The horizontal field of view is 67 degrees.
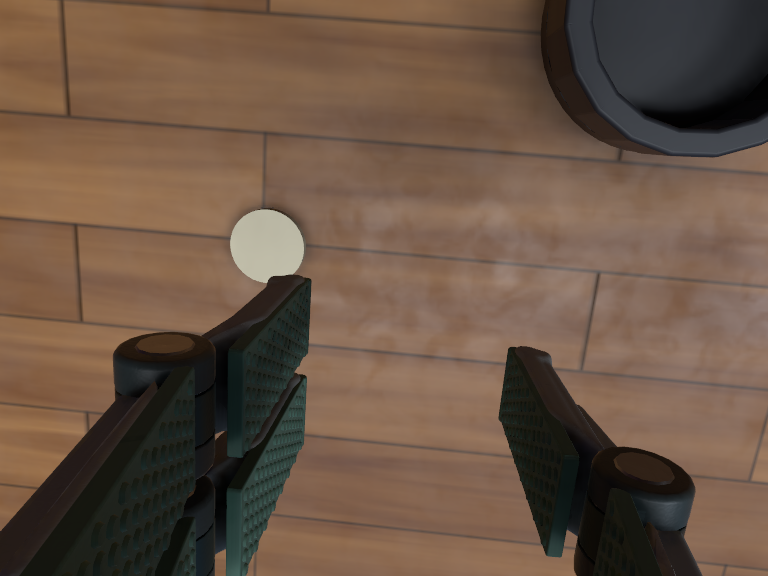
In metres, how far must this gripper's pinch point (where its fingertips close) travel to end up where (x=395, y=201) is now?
0.271

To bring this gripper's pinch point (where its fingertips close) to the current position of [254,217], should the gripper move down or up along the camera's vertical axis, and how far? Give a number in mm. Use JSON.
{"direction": "up", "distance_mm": 86}

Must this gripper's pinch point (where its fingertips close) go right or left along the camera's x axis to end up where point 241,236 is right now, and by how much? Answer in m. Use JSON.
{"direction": "left", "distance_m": 0.112}

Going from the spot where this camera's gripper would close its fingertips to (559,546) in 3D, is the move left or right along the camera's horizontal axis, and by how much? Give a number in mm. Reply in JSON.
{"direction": "right", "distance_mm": 34}

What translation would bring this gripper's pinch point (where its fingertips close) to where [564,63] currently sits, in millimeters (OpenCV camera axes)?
(101, -167, 169)

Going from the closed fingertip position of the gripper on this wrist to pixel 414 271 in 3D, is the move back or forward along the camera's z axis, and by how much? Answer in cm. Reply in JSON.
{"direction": "forward", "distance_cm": 26.6}

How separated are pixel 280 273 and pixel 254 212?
4.9cm

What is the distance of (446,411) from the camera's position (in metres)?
0.466

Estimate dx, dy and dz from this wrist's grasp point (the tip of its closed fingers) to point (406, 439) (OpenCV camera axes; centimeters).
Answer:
(1.3, 9.0, 30.2)

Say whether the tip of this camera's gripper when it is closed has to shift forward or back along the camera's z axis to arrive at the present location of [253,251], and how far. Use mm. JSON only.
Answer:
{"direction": "forward", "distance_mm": 262}

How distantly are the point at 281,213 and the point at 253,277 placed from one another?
0.179 feet

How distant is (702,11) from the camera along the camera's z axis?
36.4cm

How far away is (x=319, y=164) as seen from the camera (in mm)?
422

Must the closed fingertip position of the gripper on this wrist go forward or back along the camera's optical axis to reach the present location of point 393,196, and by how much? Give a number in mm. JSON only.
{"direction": "forward", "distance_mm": 252}

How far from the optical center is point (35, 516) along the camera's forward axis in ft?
0.251

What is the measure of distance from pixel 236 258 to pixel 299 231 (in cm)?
5.3

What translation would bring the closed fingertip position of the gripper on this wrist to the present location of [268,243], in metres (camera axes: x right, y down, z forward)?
(-0.092, -0.068, 0.259)

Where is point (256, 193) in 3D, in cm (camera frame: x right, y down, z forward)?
(-9.5, -7.0, 43.1)

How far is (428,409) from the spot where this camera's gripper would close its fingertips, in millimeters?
302

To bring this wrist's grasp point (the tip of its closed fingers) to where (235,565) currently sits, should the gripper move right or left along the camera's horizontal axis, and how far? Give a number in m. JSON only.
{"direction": "left", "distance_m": 0.041}
